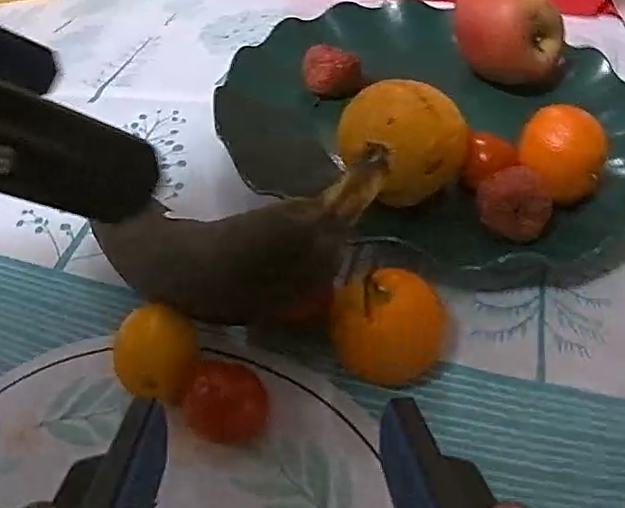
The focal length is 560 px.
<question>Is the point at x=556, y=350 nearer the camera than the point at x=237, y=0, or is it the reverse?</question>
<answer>The point at x=556, y=350 sits closer.</answer>
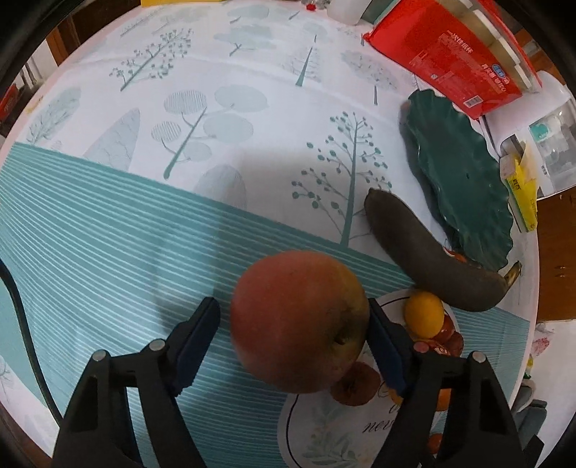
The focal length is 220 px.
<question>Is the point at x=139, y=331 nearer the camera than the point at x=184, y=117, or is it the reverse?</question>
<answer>The point at x=139, y=331 sits closer.</answer>
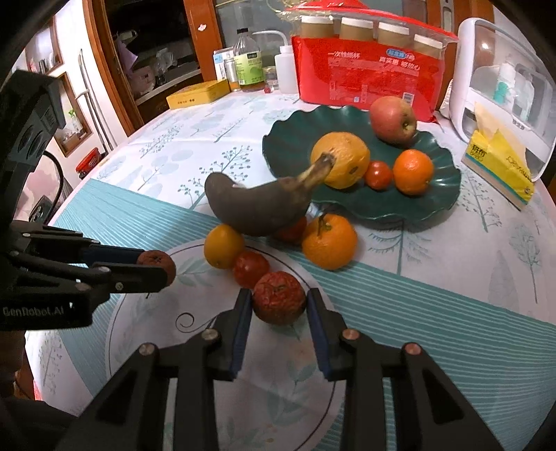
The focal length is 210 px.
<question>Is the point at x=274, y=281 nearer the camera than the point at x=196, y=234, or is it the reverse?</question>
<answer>The point at x=274, y=281 sits closer.</answer>
